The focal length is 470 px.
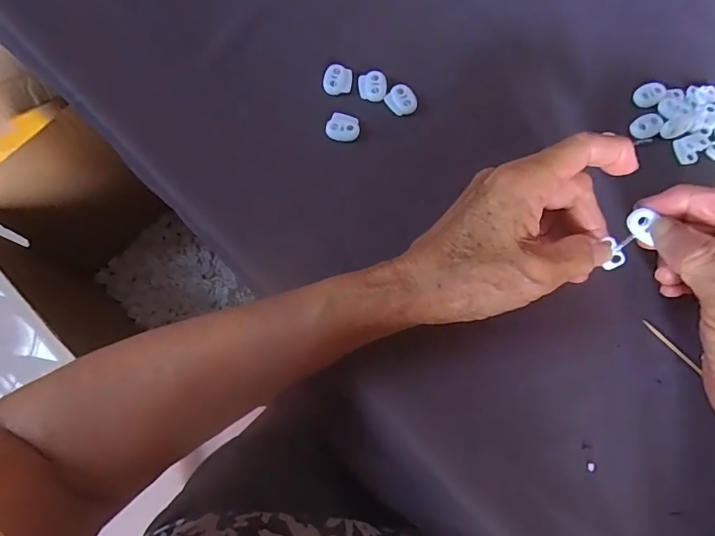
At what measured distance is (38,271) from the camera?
71.0 centimetres

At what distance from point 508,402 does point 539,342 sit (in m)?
0.041

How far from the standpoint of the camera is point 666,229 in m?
0.243

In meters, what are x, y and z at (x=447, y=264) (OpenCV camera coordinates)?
(0.043, -0.002, 0.226)

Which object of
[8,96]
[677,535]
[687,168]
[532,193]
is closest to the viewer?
[532,193]

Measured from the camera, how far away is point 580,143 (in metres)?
0.235

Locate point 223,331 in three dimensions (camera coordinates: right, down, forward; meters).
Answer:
(-0.070, 0.033, 0.246)

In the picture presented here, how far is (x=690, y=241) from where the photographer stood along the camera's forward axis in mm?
230

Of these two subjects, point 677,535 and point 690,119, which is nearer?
point 677,535

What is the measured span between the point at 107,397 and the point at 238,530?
136mm

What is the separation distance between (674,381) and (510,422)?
3.97 inches

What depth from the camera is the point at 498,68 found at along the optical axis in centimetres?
33.3

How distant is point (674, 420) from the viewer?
0.273 metres

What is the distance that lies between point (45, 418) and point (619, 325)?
32.1cm

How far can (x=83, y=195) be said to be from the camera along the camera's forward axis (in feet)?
2.325

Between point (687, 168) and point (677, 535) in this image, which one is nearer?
point (677, 535)

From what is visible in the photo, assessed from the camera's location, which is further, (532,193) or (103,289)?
(103,289)

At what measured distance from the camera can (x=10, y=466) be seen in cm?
21.9

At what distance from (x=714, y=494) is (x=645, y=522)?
0.135 ft

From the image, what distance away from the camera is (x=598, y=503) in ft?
0.861

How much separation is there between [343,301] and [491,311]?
74 millimetres

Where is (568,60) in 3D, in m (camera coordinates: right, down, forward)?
(0.150, -0.147, 0.333)

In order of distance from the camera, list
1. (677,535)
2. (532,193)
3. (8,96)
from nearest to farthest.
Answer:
(532,193) < (677,535) < (8,96)
